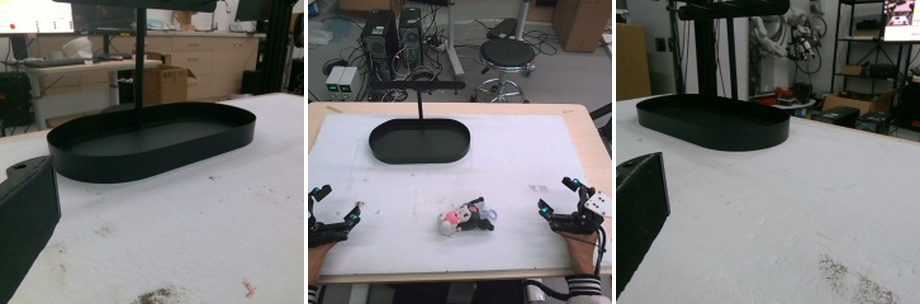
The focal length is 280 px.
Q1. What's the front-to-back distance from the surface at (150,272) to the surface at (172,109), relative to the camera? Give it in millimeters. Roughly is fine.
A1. 296 mm

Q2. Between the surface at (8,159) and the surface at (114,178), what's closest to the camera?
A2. the surface at (114,178)

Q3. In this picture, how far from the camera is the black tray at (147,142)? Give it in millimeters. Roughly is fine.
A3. 379 mm

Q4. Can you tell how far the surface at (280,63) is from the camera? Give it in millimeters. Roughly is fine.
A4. 1423 mm

